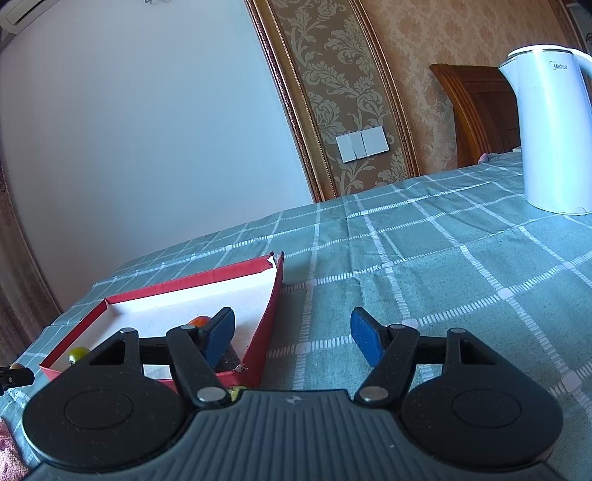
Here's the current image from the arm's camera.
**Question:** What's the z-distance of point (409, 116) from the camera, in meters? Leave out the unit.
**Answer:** 0.904

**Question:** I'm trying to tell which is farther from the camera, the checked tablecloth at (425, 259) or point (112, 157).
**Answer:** point (112, 157)

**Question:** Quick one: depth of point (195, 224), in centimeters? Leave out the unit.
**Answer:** 93.3

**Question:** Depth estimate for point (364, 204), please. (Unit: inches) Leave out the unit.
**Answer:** 21.6

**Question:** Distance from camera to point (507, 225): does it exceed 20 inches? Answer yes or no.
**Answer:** No.

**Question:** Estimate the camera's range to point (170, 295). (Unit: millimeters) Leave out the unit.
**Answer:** 369

